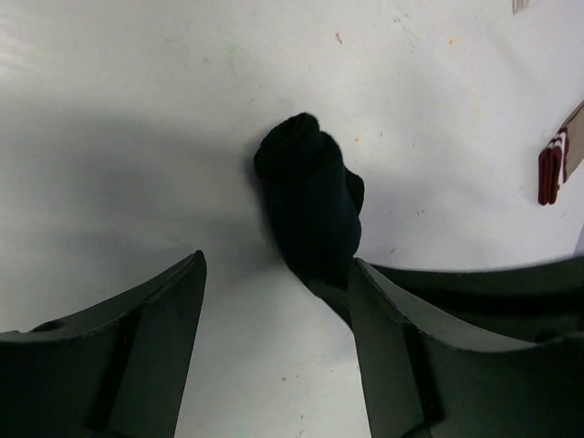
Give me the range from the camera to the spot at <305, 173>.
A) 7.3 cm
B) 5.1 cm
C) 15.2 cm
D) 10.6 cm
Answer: C
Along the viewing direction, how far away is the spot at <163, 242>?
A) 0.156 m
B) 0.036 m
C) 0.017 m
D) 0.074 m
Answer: A
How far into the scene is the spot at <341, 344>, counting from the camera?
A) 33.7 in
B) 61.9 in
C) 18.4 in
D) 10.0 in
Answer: D
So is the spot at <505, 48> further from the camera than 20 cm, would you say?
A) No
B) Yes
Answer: B
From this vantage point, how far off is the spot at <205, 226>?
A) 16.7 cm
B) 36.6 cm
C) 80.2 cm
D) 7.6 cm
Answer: A
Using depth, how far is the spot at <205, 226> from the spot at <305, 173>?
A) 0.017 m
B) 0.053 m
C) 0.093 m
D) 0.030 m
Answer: B
